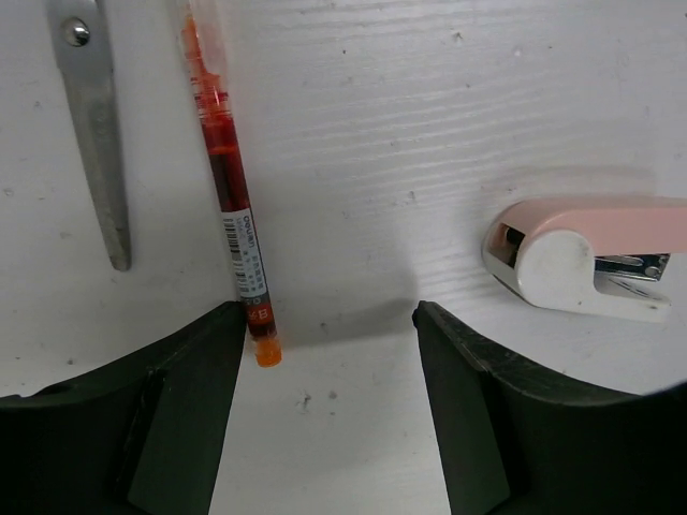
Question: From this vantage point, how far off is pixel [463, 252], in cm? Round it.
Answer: 15

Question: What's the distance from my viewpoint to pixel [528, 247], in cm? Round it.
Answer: 13

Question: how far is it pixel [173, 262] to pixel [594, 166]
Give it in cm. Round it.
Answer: 15

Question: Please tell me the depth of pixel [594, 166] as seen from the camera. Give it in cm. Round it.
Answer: 15

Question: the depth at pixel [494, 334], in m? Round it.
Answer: 0.16

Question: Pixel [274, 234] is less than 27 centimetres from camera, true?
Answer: Yes.

